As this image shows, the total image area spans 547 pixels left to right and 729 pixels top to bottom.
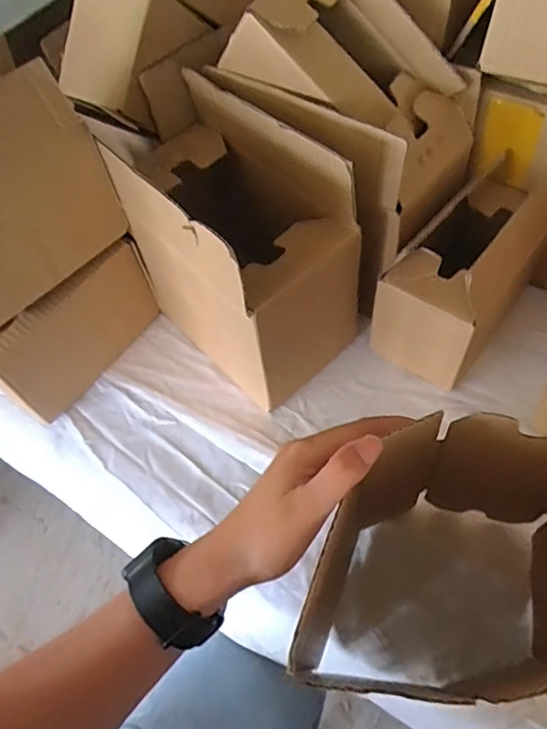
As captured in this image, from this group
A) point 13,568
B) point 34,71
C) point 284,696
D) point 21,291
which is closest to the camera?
point 34,71

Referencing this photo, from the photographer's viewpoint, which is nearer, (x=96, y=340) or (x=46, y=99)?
(x=46, y=99)

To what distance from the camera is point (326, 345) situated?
55.2cm

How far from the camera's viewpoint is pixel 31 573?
44.07 inches

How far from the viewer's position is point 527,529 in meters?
0.450

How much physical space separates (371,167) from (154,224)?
0.193 meters

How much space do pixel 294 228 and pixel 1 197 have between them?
24.3cm

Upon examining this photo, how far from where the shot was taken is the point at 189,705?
0.503 metres

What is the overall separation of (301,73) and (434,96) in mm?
129

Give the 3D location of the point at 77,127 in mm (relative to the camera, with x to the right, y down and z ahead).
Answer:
(-163, -197, 452)

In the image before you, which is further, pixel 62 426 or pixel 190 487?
pixel 62 426

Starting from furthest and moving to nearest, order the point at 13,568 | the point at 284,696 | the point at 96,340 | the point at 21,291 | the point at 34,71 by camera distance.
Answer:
the point at 13,568, the point at 96,340, the point at 284,696, the point at 21,291, the point at 34,71

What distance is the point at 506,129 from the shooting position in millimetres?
519

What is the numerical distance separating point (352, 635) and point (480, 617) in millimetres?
104

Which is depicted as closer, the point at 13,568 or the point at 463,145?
the point at 463,145

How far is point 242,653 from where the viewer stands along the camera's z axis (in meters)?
0.545

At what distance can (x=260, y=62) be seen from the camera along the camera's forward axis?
46.2cm

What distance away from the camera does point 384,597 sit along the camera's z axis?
0.451 metres

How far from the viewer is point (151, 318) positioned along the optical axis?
0.628 metres

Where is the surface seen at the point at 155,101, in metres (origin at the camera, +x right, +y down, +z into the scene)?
(-0.118, -0.263, 0.543)

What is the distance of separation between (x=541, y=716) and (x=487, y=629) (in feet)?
0.213

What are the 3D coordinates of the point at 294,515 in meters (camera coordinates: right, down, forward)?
(0.011, 0.080, 0.287)

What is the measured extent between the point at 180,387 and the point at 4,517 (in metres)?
0.782
